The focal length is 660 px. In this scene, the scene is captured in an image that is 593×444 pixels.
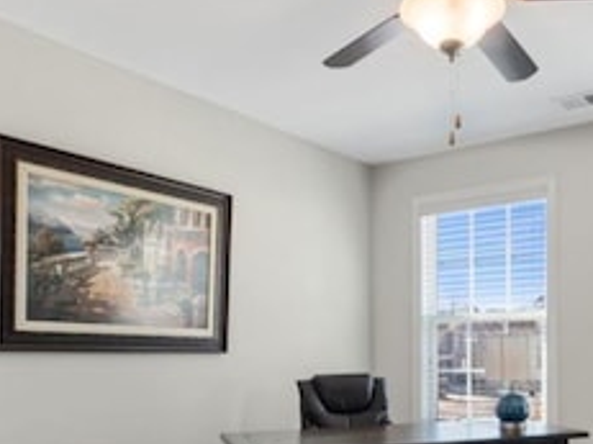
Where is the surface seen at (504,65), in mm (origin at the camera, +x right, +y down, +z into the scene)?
(748, -535, 2390)

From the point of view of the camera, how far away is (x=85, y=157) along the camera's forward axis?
3152mm

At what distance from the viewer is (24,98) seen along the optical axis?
304cm

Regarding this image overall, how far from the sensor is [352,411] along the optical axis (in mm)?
3424

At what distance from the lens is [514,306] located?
394 centimetres

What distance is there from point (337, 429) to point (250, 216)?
1328mm

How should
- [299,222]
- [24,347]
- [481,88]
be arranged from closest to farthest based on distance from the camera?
[24,347] → [481,88] → [299,222]

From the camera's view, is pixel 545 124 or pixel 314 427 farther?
pixel 545 124

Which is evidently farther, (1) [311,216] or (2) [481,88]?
(1) [311,216]

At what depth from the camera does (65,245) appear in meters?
3.03

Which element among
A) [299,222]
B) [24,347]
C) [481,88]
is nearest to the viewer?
[24,347]

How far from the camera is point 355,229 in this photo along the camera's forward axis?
4.57 meters

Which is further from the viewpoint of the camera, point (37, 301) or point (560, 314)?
point (560, 314)

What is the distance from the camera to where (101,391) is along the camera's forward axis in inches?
121

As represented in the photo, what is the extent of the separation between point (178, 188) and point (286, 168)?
86 cm

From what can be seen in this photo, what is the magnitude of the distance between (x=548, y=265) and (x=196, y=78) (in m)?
2.15

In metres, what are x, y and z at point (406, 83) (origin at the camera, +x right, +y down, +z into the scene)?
(0.56, -0.64, 3.35)

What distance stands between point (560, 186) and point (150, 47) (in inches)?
90.2

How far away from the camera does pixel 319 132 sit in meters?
4.12

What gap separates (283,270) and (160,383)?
1.06m

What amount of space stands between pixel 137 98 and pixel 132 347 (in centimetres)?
117

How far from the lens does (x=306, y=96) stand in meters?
3.59

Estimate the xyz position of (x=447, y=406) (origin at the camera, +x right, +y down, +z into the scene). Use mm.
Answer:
(1012, 1226, 4163)
